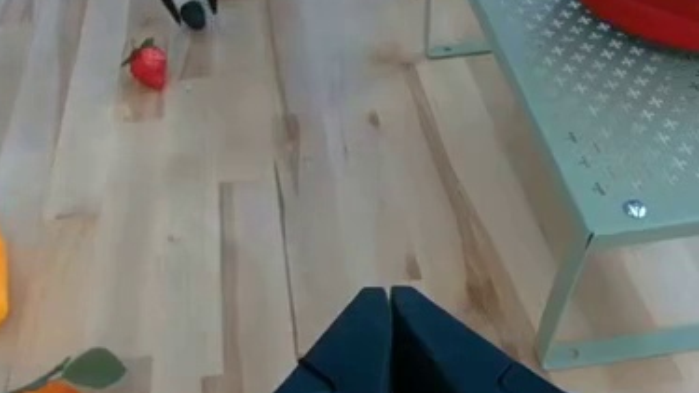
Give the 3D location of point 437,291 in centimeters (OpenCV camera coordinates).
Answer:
(5.6, 6.1, 38.9)

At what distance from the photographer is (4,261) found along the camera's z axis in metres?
0.394

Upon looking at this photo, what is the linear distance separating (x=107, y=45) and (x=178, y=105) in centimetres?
12.3

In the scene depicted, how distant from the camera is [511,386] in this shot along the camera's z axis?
2.70 inches

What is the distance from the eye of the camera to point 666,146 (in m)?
0.280

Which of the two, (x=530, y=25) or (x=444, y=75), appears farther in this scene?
(x=444, y=75)

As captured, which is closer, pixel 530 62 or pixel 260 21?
pixel 530 62

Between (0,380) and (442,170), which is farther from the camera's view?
(442,170)

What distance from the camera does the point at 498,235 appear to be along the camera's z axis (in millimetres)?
416

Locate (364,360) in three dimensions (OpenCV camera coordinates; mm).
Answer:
(2, 20, 75)

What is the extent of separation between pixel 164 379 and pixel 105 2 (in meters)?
0.433

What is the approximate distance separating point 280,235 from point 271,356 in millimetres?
91

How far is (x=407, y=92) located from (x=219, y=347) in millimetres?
265

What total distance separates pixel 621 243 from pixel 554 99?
84mm

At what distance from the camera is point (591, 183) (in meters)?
0.268

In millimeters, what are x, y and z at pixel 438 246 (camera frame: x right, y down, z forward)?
(60, 34, 412)

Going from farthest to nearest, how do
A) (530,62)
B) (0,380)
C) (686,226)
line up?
(0,380) → (530,62) → (686,226)

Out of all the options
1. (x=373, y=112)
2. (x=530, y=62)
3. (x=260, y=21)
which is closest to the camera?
(x=530, y=62)

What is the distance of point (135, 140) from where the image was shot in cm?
49.1

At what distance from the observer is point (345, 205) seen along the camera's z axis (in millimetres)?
438

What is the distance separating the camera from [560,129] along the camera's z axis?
290 mm

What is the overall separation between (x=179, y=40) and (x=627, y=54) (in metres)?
0.406

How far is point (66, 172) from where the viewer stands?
0.470m
